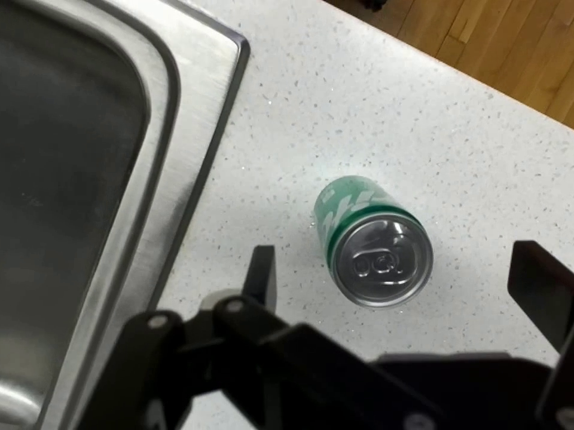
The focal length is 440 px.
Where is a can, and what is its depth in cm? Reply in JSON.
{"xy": [374, 239], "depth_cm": 22.6}
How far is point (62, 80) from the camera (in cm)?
40.5
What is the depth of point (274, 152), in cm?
31.2
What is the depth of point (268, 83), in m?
0.300
